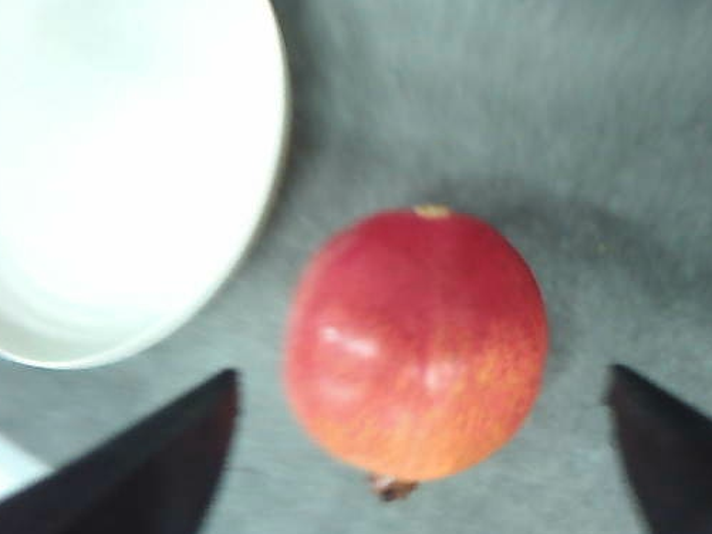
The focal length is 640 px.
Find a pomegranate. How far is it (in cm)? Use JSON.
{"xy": [415, 345], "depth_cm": 15.6}
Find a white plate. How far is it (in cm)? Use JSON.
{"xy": [124, 85], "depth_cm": 27.6}
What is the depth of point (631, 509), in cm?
20.9
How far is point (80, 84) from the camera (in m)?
0.28
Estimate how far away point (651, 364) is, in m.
0.21
